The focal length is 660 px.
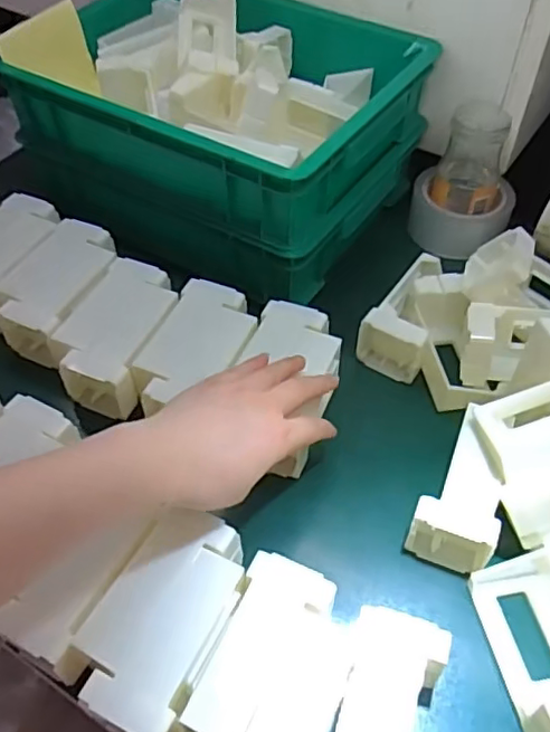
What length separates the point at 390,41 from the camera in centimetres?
64.8

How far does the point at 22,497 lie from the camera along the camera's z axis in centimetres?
31.8

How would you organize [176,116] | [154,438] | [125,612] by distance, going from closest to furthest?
1. [154,438]
2. [125,612]
3. [176,116]

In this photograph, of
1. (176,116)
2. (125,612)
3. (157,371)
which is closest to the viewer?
(125,612)

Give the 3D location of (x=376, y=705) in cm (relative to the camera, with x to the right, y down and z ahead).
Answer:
(5.5, 18.4, 35.6)

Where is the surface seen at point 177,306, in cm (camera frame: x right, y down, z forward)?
(-8.2, -4.9, 55.0)

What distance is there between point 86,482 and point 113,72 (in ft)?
1.462

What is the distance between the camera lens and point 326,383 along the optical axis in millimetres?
484

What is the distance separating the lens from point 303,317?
1.757ft

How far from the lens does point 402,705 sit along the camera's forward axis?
1.162 ft

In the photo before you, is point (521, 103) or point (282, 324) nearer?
point (282, 324)

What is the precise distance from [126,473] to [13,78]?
0.429m

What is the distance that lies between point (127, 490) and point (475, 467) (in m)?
0.238

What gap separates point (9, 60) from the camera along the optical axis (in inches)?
23.52

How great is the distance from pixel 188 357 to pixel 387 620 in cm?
24.4

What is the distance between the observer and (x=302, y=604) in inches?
15.48

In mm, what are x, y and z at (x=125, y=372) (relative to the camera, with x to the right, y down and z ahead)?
(-115, 5, 509)

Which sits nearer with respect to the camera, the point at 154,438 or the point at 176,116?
the point at 154,438

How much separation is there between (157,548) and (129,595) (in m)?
0.032

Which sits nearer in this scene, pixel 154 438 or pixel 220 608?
pixel 154 438

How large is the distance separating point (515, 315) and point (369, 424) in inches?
5.85

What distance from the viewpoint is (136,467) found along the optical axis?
0.345 m

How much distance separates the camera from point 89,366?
20.12 inches
